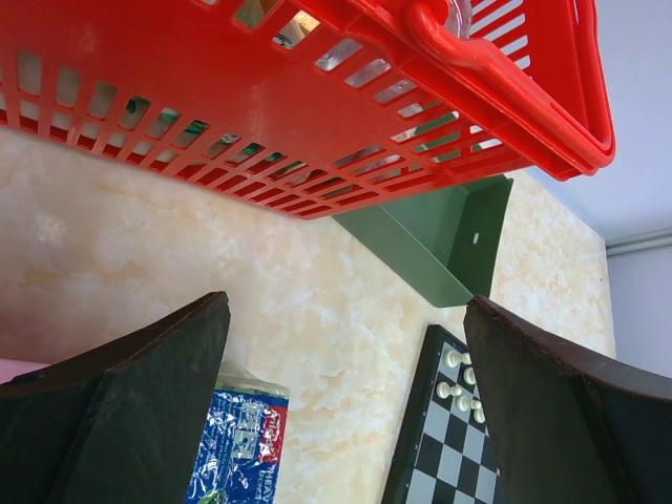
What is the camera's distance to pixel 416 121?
0.627ft

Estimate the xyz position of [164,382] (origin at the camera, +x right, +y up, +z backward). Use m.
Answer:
(-0.043, -0.031, -0.098)

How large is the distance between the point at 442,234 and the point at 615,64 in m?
0.28

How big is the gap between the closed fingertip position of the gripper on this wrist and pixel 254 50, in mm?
103

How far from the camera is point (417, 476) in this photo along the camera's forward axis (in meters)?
0.38

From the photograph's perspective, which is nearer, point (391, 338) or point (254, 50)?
point (254, 50)

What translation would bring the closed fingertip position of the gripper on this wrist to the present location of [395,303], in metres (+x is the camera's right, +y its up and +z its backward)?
(0.055, -0.034, -0.280)

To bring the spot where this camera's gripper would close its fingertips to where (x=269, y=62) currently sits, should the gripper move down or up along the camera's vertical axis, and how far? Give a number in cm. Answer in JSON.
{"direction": "up", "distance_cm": 9.5}

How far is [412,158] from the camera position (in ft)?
0.75

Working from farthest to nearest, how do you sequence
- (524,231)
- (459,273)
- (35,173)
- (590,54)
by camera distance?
(524,231), (459,273), (35,173), (590,54)

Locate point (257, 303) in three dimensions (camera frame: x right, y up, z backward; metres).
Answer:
(-0.068, -0.042, -0.332)

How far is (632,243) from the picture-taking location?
0.84m

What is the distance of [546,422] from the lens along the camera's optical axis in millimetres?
88

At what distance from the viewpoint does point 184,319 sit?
0.11 m

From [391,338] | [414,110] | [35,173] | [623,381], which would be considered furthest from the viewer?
[391,338]

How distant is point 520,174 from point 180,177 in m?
0.56

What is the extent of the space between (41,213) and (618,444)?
0.30 m

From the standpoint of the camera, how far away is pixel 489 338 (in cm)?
12.3

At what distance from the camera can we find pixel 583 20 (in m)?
0.23

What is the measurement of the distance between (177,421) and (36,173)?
0.23 metres

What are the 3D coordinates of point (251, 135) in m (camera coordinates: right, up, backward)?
(-0.049, 0.064, -0.223)

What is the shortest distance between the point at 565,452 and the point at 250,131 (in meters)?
0.20

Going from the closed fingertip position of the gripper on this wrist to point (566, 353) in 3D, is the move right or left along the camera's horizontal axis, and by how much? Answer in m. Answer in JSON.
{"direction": "right", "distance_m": 0.049}

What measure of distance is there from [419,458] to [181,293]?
0.27m

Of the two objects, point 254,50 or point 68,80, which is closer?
point 254,50

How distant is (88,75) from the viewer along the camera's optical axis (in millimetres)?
183

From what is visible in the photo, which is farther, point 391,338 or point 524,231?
point 524,231
